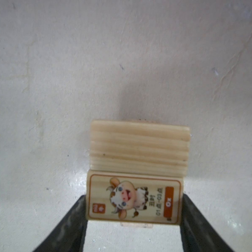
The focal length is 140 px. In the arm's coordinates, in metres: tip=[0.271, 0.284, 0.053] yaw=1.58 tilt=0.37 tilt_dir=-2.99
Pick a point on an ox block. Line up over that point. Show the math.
Ox block: at (139, 148)
Going straight down, the gripper lands at: (131, 205)
Gap right in the picture ≈ 0.004 m
Gap up in the picture ≈ 0.038 m
Picture right, in the arm's axes = (cos(yaw), sin(yaw)) = (cos(1.58), sin(1.58)) = (-0.009, 1.000)
Picture up, in the arm's axes = (-sin(yaw), cos(yaw)) = (-1.000, -0.009)
Move = gap right × picture right + gap up × picture up = 0.004 × (-0.009, 1.000) + 0.038 × (-1.000, -0.009) = (-0.038, 0.004) m
Goal = tip + move = (0.271, 0.284) + (-0.038, 0.004) = (0.233, 0.288) m
Length of the move = √((-0.038)² + 0.004²) = 0.038 m
Lined up before moving (within 0.02 m)? 0.038 ≥ 0.02, so no
